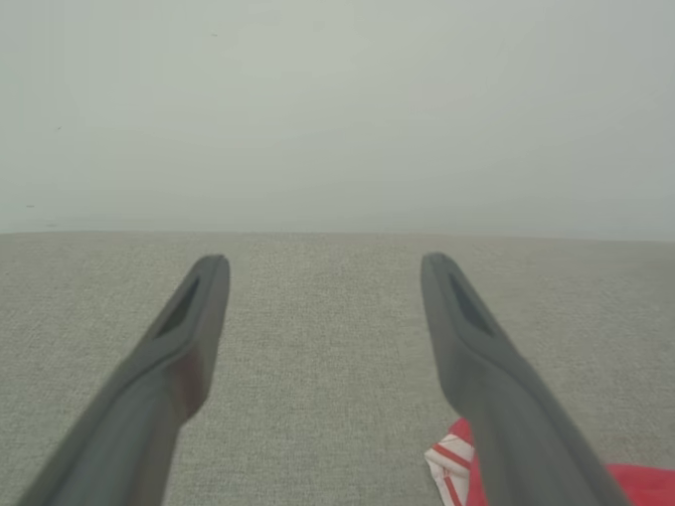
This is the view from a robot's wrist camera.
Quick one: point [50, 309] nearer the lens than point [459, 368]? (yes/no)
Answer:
no
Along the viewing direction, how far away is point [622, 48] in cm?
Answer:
58.4 cm
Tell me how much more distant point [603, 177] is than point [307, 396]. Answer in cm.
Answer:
38.3 cm
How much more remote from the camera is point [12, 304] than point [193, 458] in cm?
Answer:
11.3 cm
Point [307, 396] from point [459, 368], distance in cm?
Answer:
22.1 cm
